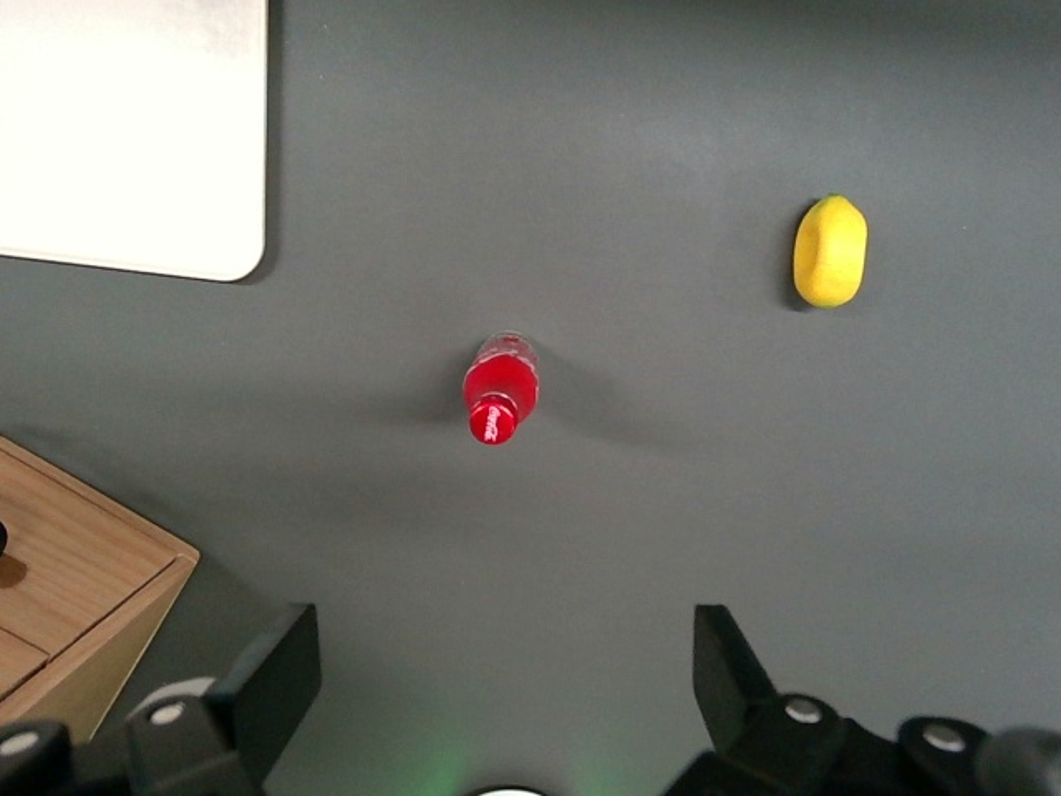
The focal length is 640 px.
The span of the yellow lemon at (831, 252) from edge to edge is 5.5 cm.
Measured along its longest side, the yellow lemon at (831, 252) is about 8.6 cm.
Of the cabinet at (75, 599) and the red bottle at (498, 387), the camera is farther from the cabinet.
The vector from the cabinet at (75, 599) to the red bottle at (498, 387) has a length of 36.9 cm.
